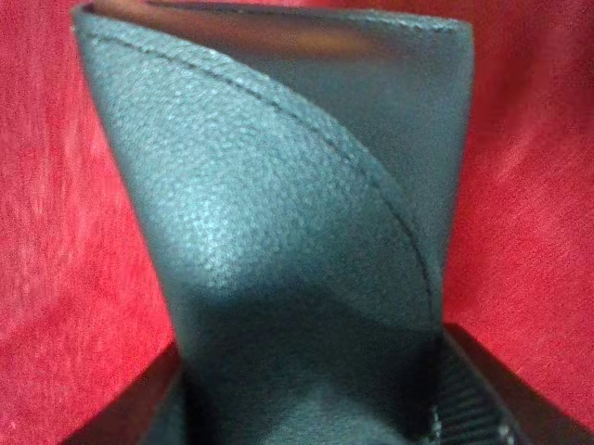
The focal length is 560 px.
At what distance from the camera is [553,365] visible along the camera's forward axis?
0.282 meters

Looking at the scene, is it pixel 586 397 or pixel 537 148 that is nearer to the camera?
pixel 537 148

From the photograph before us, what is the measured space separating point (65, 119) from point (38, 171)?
26 millimetres

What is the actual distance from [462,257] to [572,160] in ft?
0.199

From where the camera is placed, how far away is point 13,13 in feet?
0.668

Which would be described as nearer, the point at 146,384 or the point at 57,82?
the point at 146,384

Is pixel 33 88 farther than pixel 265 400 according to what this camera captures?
Yes

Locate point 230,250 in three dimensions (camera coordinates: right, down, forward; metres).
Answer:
(-0.011, 0.005, 0.091)

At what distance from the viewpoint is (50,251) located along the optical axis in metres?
0.244

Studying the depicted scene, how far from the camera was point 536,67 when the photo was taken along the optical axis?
22.3 centimetres

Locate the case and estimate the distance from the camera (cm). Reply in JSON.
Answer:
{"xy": [277, 213], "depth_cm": 9.0}

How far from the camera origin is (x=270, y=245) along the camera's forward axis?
0.091 m

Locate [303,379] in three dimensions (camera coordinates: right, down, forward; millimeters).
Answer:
(1, 29, 101)

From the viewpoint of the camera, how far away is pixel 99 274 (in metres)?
0.249

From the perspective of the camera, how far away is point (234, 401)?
102 millimetres

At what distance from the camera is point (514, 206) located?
0.247 m

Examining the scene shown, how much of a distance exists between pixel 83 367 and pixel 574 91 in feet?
0.811

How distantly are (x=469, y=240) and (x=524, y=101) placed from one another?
0.208 feet
